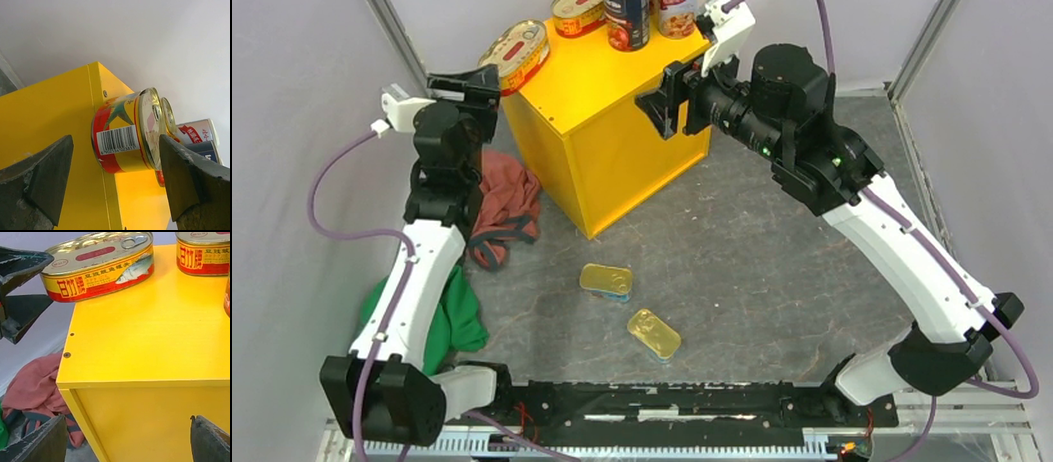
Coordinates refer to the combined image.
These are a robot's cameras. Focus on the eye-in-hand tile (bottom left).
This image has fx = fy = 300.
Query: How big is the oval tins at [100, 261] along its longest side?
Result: About 0.136 metres.
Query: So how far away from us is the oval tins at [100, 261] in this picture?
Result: About 0.354 metres.
